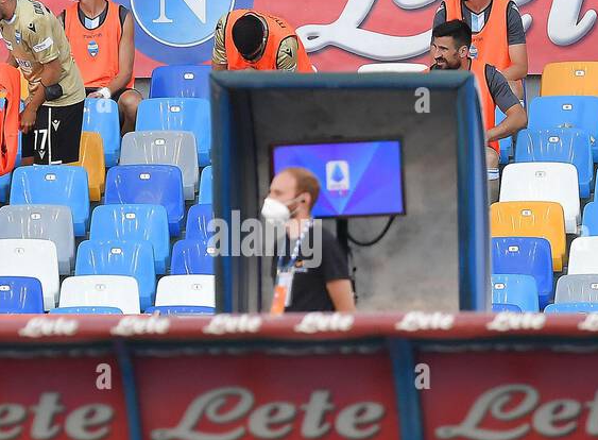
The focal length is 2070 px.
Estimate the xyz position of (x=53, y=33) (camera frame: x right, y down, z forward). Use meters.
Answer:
(-1.61, -1.22, 13.55)

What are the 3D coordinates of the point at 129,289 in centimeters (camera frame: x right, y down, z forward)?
(-101, 41, 1227)

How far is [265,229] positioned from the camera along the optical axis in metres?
9.03

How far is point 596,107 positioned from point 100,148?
11.2ft

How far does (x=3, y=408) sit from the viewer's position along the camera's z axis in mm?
7954

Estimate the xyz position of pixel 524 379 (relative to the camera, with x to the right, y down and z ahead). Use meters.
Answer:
(0.86, 0.61, 7.85)

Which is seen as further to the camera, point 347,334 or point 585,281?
point 585,281

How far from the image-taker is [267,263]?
913cm

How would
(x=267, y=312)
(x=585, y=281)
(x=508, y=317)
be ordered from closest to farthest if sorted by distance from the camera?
(x=508, y=317) < (x=267, y=312) < (x=585, y=281)

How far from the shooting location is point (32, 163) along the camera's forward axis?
14.0 metres

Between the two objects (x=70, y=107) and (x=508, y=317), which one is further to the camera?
(x=70, y=107)

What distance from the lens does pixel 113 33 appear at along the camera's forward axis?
1492cm

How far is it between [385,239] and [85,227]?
4861 millimetres

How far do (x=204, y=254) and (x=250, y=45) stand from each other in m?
1.32

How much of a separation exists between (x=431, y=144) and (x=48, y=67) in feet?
16.7

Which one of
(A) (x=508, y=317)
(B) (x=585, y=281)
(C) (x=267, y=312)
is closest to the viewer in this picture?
(A) (x=508, y=317)

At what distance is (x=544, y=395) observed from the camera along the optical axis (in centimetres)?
785

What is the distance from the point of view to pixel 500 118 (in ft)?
45.9

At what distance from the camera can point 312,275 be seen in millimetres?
8827

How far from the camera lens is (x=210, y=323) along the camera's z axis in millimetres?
7558

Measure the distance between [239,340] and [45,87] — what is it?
616cm

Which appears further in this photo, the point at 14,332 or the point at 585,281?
the point at 585,281

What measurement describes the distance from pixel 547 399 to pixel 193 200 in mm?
6423
